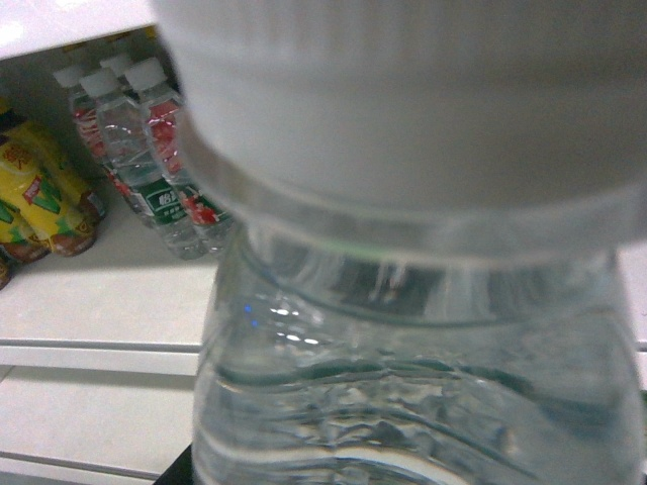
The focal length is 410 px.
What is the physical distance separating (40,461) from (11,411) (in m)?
0.140

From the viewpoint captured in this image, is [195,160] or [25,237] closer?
[195,160]

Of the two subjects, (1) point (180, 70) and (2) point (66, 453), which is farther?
(2) point (66, 453)

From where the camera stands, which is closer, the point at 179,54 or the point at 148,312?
the point at 179,54

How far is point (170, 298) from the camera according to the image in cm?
46.1

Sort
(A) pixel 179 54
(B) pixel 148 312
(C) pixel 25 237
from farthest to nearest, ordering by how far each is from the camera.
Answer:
1. (C) pixel 25 237
2. (B) pixel 148 312
3. (A) pixel 179 54

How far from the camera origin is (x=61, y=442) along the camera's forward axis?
2.135 feet

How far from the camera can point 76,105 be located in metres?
0.472

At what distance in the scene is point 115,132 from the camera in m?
0.404

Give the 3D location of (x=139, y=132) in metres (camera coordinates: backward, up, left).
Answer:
(-0.404, 0.122, 0.194)

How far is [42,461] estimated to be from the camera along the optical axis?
64.4cm

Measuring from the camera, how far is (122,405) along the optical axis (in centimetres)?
67.4

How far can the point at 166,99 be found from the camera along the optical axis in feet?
1.202

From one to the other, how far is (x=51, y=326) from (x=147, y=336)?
14.9cm

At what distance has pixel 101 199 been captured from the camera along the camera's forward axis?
0.654m

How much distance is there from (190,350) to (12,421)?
0.553 metres

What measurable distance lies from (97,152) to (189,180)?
187 mm

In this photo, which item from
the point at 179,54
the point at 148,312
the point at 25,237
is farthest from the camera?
the point at 25,237

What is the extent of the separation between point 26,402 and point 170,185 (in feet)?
1.973

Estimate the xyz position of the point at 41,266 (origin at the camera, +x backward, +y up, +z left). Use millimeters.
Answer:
(-580, -19, 420)

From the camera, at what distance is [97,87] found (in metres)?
0.382

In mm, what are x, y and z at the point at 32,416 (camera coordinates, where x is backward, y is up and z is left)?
(-700, -287, 522)

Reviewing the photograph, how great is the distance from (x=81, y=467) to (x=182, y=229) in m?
0.439
